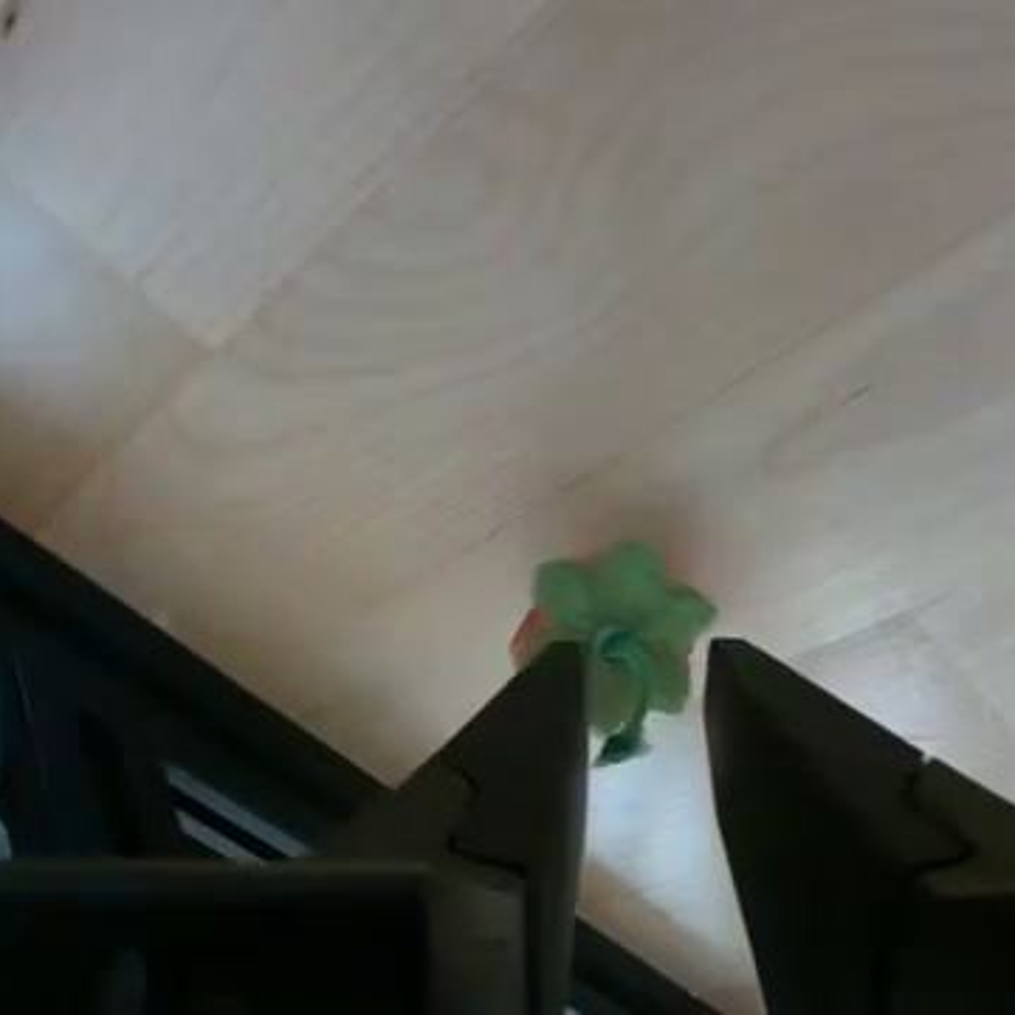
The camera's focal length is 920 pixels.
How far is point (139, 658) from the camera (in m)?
0.143
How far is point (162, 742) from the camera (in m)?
0.144
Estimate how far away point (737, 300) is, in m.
0.100
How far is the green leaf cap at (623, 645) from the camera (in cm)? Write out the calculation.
True span ~ 2.6 cm
Opposite edges: (556, 562), (677, 711)
Span in pixels = sqrt((677 - 556)**2 + (711 - 562)**2) = 192 px
Depth = focal length * true span / span in pixels = 920 * 2.6 / 192 = 12.5 cm
